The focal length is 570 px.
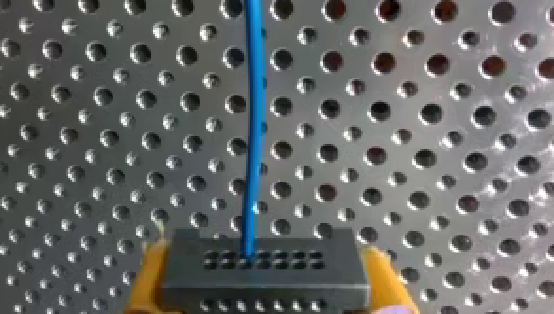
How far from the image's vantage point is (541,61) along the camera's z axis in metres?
0.222

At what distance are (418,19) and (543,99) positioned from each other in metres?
0.057

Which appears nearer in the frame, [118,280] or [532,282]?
[532,282]

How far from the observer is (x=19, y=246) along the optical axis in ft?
0.977

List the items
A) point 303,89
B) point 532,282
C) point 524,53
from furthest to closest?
point 532,282
point 303,89
point 524,53

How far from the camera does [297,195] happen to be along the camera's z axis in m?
0.259

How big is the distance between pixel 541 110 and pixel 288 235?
120mm

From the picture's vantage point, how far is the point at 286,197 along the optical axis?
26.1 cm

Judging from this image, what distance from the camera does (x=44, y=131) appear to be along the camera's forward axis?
0.868ft

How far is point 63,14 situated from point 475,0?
0.163 meters

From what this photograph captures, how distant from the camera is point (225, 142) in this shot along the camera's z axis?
0.253 metres

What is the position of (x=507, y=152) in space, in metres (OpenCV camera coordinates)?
(0.093, -0.002, 0.236)

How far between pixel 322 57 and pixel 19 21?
0.130 meters

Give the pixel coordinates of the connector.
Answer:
(263, 267)

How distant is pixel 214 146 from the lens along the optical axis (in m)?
0.255

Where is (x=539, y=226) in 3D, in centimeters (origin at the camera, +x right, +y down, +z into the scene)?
(11.4, 3.0, 25.2)

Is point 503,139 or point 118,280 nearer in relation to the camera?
point 503,139

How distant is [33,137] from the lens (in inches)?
10.62
